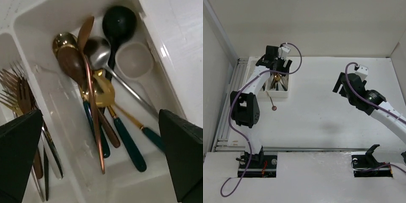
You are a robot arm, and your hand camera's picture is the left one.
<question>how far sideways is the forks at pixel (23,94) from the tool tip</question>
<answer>I'd say 12.1 cm left.</answer>
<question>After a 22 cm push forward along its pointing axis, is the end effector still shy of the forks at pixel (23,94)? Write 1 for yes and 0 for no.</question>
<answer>0</answer>
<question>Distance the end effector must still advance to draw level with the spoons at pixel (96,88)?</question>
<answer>9.8 cm ahead.</answer>
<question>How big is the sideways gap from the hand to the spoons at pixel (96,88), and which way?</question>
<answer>0.8 cm left, more or less.</answer>
